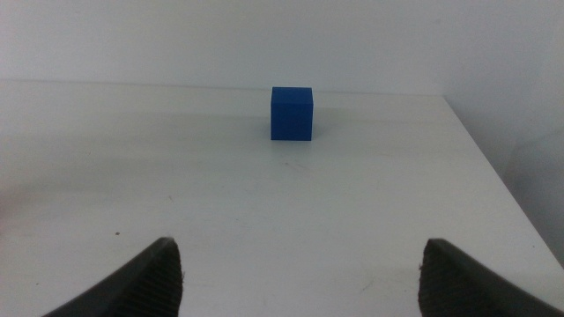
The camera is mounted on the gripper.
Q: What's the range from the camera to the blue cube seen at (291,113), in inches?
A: About 18.6 in
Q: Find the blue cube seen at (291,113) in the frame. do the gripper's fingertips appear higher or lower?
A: Lower
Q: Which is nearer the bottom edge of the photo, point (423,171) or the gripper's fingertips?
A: The gripper's fingertips
